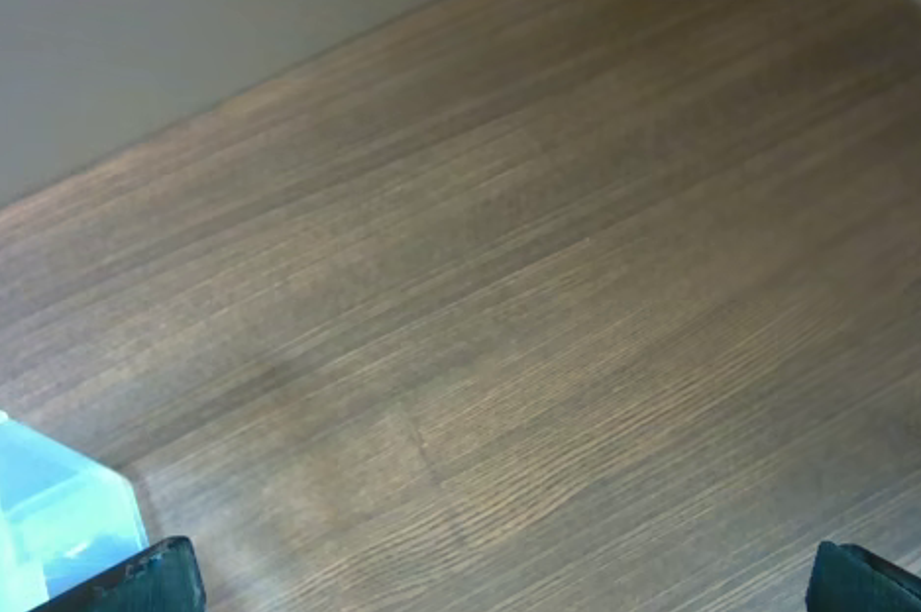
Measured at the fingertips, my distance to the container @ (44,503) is 300 mm.
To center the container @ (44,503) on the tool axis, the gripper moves 222 mm to the left and 121 mm down.
